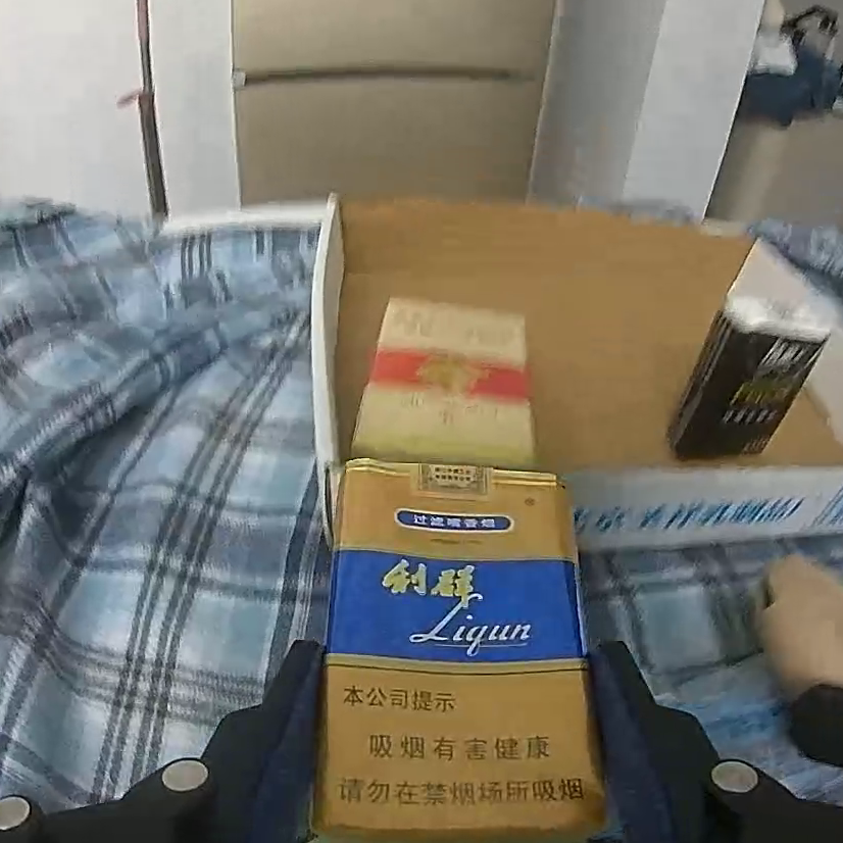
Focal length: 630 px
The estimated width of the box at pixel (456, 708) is 0.050 m.
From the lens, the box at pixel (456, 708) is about 0.111 m away.
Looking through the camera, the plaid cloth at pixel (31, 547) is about 0.159 m away.
